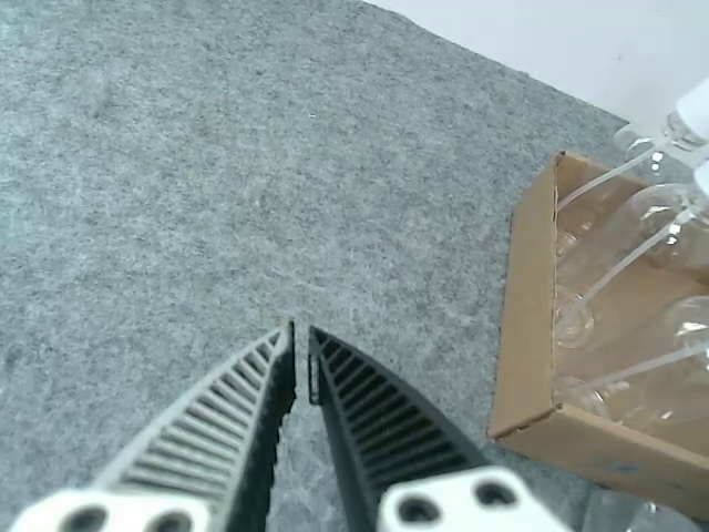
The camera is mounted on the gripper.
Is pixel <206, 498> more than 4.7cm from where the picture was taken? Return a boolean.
True
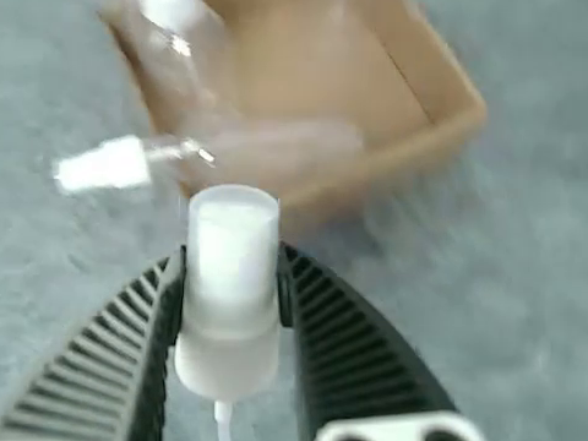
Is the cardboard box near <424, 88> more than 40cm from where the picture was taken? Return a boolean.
False
